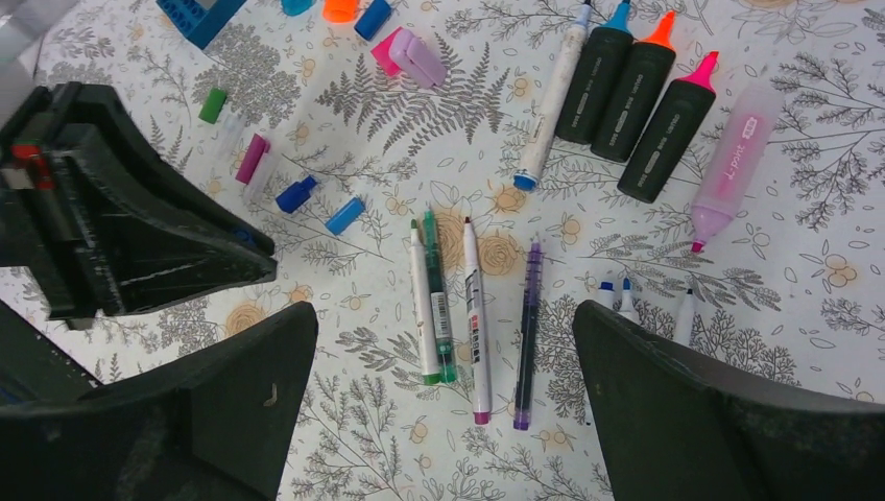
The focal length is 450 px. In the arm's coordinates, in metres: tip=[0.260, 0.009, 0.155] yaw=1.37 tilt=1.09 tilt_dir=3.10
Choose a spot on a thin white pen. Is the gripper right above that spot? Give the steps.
Thin white pen: pixel (687, 308)
Going straight down, the gripper lands at: (517, 325)
Offset right in the image ≈ 0.099 m
Offset up in the image ≈ 0.008 m
Image right, in the arm's axes = (cos(yaw), sin(yaw)) = (cos(1.37), sin(1.37)) = (0.199, 0.980)
Image up, in the arm's axes = (-sin(yaw), cos(yaw)) = (-0.980, 0.199)
Move = offset right × image right + offset up × image up = 0.099 × (0.199, 0.980) + 0.008 × (-0.980, 0.199) = (0.012, 0.099) m
Goal = tip + move = (0.260, 0.009) + (0.012, 0.099) = (0.272, 0.108) m
Length of the move = √(0.012² + 0.099²) = 0.100 m
Lined up (within 0.02 m)? 0.100 ≥ 0.02, so no
